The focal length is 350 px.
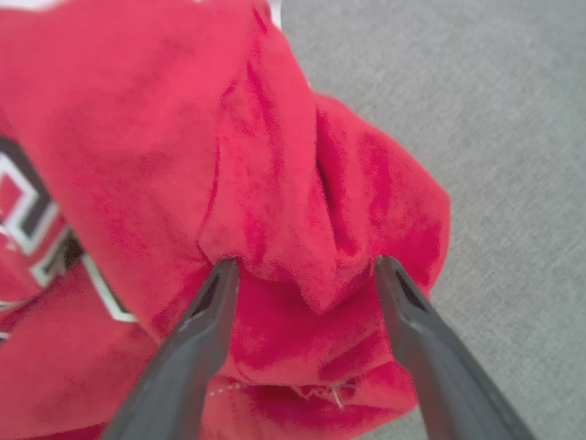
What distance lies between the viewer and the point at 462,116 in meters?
0.181

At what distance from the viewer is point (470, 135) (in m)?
0.177

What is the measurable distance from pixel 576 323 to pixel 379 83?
0.154 metres

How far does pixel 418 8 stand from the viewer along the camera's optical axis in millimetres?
208

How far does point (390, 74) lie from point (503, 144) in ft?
0.235

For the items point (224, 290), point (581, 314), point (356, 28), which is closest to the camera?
point (224, 290)

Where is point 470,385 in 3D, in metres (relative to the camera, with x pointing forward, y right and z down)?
(0.060, 0.032, 0.030)

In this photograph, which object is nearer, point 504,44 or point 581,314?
point 581,314

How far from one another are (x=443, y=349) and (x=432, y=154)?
128 millimetres

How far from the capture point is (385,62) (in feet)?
0.628

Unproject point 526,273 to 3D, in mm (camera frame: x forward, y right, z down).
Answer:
(156, 110, 25)

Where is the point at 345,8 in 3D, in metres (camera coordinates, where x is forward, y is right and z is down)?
(0.206, 0.032, -0.130)

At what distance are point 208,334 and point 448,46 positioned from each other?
0.209m

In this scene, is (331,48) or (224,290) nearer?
(224,290)

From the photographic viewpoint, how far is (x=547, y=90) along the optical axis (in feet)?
0.622

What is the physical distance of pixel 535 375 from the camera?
145 mm

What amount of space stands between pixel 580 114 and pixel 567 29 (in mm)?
71

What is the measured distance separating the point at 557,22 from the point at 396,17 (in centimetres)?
11.2

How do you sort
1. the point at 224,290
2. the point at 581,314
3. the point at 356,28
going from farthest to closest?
the point at 356,28 > the point at 581,314 > the point at 224,290

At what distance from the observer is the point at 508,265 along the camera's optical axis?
157mm

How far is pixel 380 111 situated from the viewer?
179mm

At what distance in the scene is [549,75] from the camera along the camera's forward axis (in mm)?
194
